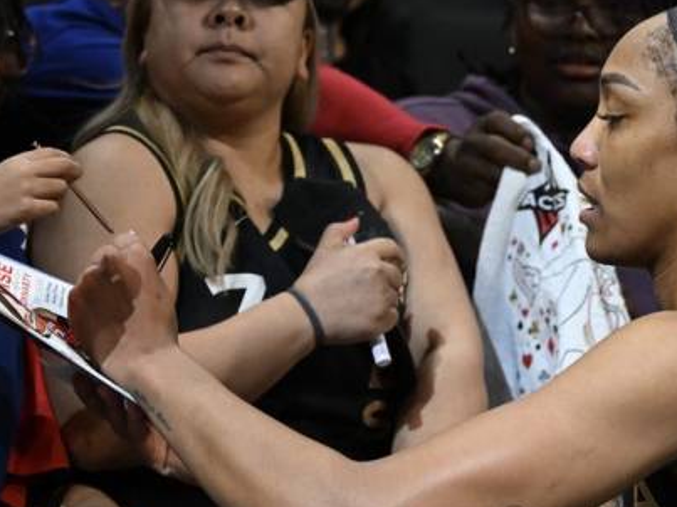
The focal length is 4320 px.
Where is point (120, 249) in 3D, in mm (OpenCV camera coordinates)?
(-292, -6, 5785)

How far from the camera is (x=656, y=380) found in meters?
5.56

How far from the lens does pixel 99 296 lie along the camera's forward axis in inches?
228

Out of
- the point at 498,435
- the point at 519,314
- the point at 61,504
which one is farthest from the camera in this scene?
the point at 519,314

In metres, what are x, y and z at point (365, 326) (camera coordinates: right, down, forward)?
(0.04, 0.12, 6.83)

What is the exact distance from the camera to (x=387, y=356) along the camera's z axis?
23.7 ft

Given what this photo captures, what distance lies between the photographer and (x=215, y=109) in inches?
296

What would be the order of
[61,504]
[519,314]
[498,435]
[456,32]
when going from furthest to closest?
[456,32], [519,314], [61,504], [498,435]

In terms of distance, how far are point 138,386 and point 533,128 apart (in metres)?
2.85

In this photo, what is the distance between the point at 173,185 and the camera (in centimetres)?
722

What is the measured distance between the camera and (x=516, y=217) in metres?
8.30

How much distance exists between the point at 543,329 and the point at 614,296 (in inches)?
5.8

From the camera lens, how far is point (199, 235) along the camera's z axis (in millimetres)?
7171

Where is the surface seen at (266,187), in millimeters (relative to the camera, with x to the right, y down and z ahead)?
(-126, -116, 7571)

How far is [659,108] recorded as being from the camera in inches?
242

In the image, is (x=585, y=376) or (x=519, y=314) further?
(x=519, y=314)

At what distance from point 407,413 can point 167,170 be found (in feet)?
1.98

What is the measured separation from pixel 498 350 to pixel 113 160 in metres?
1.33

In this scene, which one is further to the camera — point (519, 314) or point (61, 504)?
point (519, 314)

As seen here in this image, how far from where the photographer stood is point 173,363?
18.9 feet

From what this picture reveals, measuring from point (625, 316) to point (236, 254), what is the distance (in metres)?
1.08

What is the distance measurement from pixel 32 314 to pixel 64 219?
1.07 meters
